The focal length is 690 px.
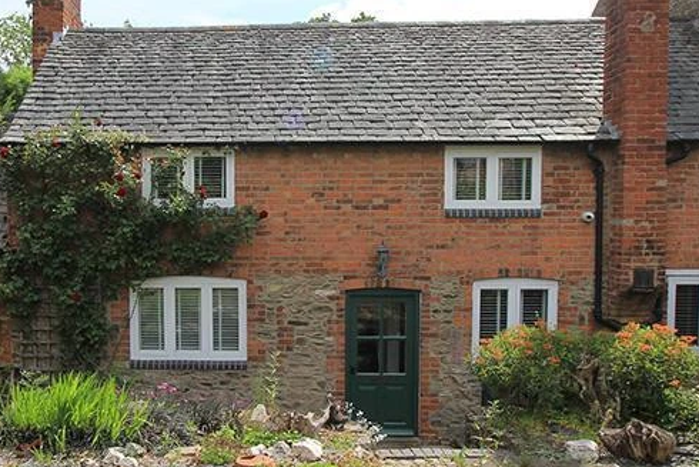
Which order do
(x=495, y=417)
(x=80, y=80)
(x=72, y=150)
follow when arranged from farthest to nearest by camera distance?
(x=80, y=80)
(x=72, y=150)
(x=495, y=417)

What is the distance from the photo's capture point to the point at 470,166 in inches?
458

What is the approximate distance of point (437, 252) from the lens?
1144cm

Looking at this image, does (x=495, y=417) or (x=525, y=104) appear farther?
(x=525, y=104)

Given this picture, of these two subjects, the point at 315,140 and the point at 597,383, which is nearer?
the point at 597,383

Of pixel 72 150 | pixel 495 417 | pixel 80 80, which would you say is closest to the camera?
pixel 495 417

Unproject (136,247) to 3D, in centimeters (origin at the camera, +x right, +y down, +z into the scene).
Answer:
(-338, 22, 1054)

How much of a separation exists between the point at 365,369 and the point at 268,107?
15.2ft

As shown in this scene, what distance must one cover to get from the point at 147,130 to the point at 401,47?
210 inches

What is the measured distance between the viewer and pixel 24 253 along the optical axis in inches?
405

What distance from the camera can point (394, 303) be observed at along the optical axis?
37.4 ft

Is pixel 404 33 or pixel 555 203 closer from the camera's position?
pixel 555 203

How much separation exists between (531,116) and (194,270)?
5927 mm

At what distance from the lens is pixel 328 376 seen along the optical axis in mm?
11127

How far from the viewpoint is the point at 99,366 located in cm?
1070

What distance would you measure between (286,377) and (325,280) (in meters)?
1.69

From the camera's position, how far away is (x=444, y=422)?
11.3 metres

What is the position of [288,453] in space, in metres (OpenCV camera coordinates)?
(-0.65, 2.28, 7.09)

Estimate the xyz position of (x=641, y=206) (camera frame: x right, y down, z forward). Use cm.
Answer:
(427, -38, 1146)

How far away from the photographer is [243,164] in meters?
11.1

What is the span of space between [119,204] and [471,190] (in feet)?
18.3

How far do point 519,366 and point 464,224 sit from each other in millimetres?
2979

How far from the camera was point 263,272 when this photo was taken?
11.1 meters
